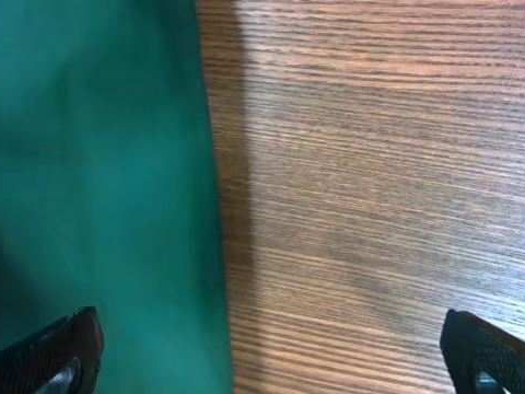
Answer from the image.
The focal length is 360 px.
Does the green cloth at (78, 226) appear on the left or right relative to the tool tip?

left

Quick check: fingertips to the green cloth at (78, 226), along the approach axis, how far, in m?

0.083 m

